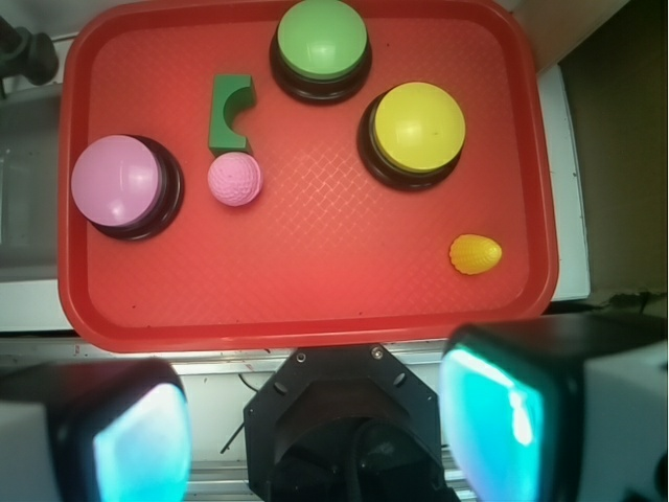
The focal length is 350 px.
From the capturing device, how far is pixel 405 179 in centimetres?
27.9

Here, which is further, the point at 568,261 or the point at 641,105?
the point at 568,261

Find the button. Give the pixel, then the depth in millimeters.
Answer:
(118, 183), 255 millimeters

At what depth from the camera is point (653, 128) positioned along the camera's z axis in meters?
0.230

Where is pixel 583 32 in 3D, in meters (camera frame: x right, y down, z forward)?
(0.209, -0.176, 0.242)

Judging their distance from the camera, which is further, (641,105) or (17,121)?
(17,121)

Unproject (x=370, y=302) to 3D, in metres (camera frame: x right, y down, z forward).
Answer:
(0.044, 0.039, 0.289)

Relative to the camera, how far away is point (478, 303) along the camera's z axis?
293 millimetres

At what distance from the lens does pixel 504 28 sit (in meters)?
0.298

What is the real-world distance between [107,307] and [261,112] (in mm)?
212

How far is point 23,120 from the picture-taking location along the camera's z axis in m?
0.296

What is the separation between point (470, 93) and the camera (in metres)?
0.301

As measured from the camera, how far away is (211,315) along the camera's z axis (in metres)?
0.285

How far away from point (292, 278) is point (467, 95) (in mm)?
225

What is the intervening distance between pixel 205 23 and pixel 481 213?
0.977 feet

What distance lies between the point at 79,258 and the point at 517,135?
1.299 ft

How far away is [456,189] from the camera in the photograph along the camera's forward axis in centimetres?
29.5
